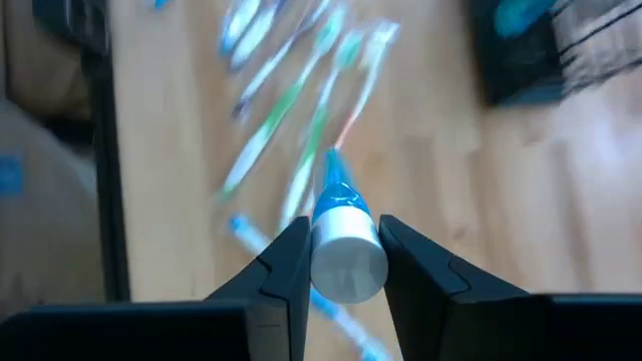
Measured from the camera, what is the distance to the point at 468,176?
0.298 m

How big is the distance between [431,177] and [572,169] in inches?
5.39

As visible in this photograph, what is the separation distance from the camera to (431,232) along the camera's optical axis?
291mm

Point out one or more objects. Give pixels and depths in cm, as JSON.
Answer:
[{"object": "wrapped toothbrush", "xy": [345, 246], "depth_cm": 8.7}]

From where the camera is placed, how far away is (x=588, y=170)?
0.306m

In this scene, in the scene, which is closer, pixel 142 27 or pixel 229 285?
pixel 229 285

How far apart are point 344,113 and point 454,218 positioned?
0.136 m

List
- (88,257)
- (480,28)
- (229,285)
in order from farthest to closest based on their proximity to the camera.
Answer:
1. (480,28)
2. (88,257)
3. (229,285)

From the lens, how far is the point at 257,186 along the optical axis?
28.5 centimetres

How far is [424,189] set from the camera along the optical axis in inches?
11.59

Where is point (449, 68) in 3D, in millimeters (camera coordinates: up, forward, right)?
(102, 307, 123)

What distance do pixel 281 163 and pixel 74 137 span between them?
0.603ft

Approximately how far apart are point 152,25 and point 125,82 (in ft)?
0.189

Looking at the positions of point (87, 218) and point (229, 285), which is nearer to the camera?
point (229, 285)

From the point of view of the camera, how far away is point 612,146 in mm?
310

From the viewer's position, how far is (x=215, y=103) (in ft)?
0.949

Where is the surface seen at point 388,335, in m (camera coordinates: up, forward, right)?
(-0.136, 0.280, 0.060)

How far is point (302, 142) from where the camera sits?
0.949ft
